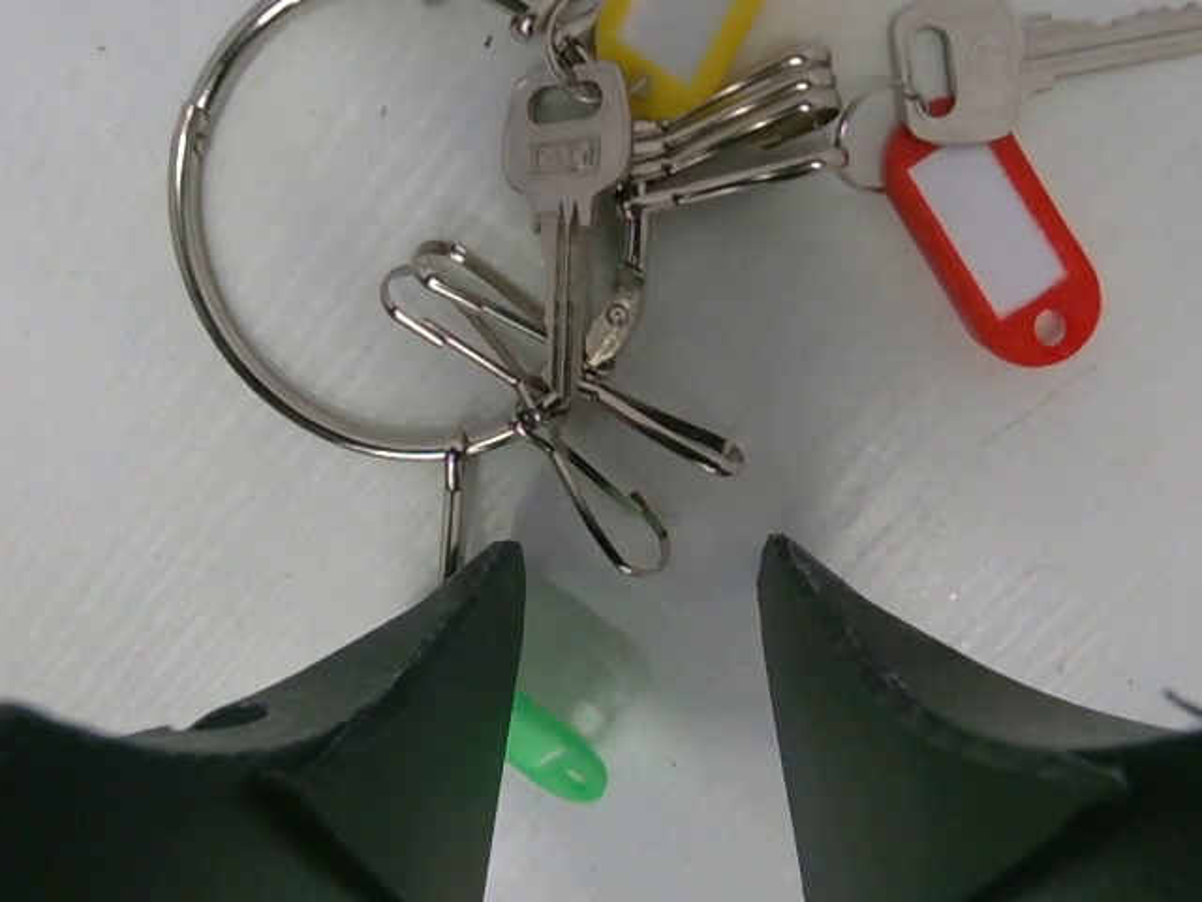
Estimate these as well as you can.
From the viewpoint of someone standing in front of the camera but facing toward the lens, on which side, right or left, does the yellow tag at (x=688, y=66) sit relative to the red-tagged key at (x=970, y=196)? right
To have a horizontal scan of the image reach the yellow tag at (x=688, y=66) only after the red-tagged key at (x=970, y=196), should it begin at the right or left edge? right
